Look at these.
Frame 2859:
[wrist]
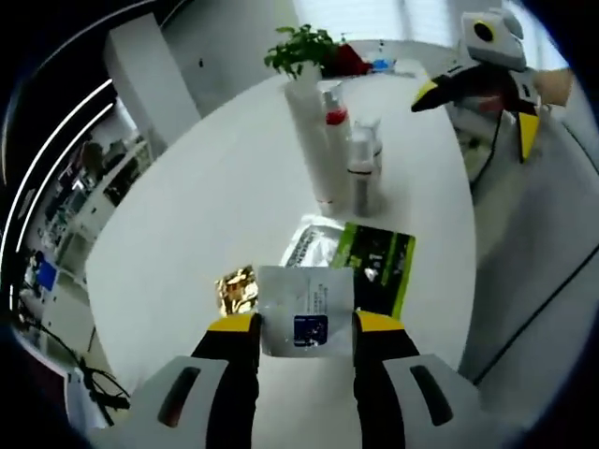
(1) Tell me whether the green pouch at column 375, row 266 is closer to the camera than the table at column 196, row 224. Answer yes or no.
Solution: yes
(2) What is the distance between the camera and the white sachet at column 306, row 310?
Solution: 118 millimetres
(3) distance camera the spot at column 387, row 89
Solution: 586 millimetres
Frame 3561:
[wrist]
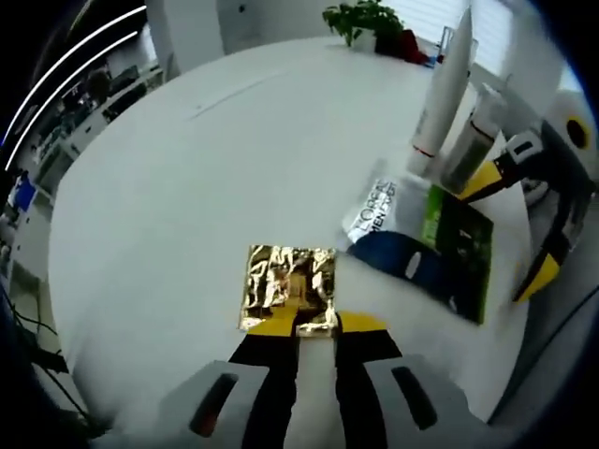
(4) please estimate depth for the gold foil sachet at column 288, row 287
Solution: 134 millimetres
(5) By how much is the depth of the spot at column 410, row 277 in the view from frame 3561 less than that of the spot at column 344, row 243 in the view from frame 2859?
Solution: 120 millimetres
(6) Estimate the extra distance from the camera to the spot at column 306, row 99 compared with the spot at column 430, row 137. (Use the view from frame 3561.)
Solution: 142 millimetres
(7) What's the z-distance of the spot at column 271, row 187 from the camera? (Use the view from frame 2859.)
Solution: 361 millimetres
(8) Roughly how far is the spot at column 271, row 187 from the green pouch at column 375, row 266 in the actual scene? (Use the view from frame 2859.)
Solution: 233 millimetres
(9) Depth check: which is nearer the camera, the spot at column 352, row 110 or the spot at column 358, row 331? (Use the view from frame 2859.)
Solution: the spot at column 358, row 331
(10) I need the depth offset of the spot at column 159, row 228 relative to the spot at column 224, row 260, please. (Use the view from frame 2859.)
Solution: 106 millimetres
